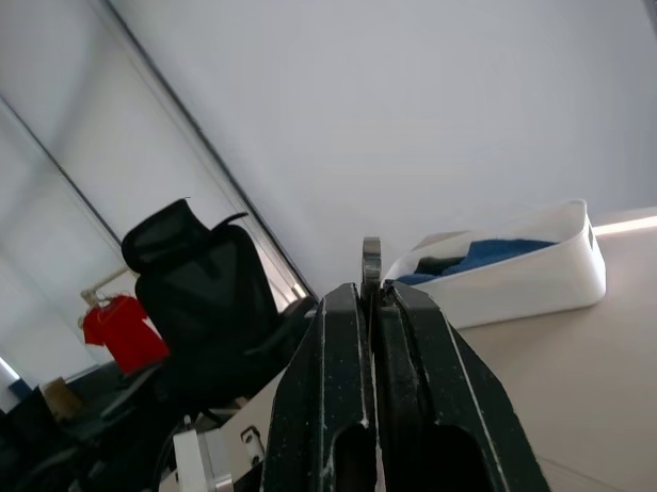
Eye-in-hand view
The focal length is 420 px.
Input: Who's closer to the camera, pixel [459, 366] or pixel [565, 253]?
Output: Should be pixel [459, 366].
Input: How far off is pixel [322, 388] from whoever took this picture?
Output: 6.1 cm or so.
Input: Compute the depth difference, pixel [435, 289] minus pixel [370, 259].
Output: Around 41.7 cm deeper.
Input: Checking: how far is pixel [417, 269] from my camera right now?
Output: It's roughly 62.8 cm from the lens.
Input: Camera distance of pixel [426, 306]?
Output: Roughly 7.9 cm.
Input: Measure the straight-line distance from pixel [426, 306] to pixel [459, 366].
Output: ~1.6 cm
